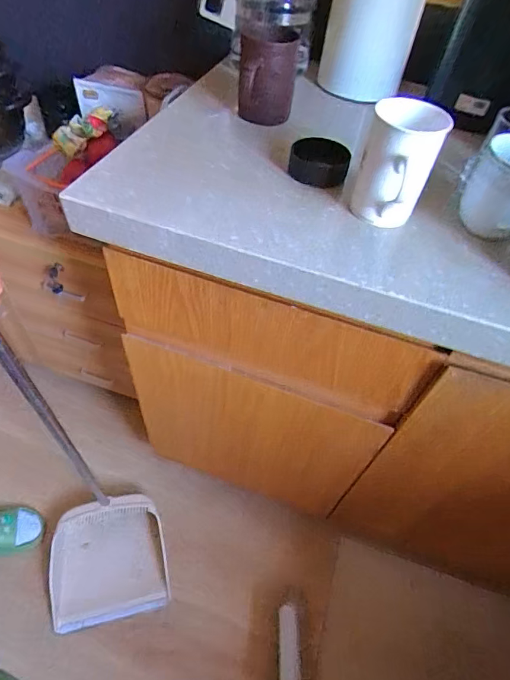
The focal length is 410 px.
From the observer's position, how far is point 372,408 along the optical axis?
580 millimetres

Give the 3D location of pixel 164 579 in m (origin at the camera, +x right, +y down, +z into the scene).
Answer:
(-0.205, 0.543, 0.922)

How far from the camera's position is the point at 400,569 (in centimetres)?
98.2

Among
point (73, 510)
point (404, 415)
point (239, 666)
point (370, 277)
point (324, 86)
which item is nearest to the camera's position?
point (370, 277)

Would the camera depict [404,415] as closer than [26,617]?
Yes

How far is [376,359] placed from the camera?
1.678 ft

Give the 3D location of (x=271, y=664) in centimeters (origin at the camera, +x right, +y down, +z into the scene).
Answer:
(3.3, 65.7, 82.3)

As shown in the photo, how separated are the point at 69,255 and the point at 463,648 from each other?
1176mm

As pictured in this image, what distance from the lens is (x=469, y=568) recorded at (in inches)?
37.25

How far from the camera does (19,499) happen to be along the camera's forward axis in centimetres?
102.5

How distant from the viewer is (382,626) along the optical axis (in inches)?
36.77

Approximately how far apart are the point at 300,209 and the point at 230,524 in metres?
0.82

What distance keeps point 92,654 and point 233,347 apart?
0.75 meters

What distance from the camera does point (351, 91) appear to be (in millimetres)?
736

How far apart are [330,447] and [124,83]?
2.583 ft

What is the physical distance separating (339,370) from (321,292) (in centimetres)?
16.6

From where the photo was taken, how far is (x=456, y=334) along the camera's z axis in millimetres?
401

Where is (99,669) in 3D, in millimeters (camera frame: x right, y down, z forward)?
(-317, 671, 827)

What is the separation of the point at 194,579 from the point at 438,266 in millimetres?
873

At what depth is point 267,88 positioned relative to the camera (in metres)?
0.57

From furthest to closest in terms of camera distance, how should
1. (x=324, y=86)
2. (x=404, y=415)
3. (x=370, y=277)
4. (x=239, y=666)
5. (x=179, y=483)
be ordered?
(x=179, y=483) → (x=239, y=666) → (x=324, y=86) → (x=404, y=415) → (x=370, y=277)

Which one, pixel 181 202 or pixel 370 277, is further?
pixel 181 202

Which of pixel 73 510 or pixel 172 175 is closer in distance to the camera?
pixel 172 175
